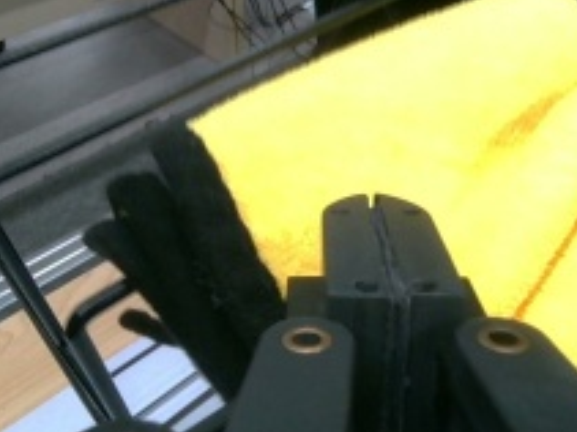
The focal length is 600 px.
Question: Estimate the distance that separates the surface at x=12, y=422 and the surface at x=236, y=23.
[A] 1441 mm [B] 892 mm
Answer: [A] 1441 mm

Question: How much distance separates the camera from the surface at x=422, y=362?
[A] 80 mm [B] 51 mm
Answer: [A] 80 mm

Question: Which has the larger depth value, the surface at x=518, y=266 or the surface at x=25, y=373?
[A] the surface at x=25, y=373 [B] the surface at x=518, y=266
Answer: [A] the surface at x=25, y=373

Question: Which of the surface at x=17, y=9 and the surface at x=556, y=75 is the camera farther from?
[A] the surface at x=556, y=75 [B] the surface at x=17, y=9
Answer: [B] the surface at x=17, y=9

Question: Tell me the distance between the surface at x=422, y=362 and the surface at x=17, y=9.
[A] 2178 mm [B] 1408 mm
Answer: [B] 1408 mm

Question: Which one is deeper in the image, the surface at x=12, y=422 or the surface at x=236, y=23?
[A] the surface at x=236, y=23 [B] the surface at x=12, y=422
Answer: [A] the surface at x=236, y=23

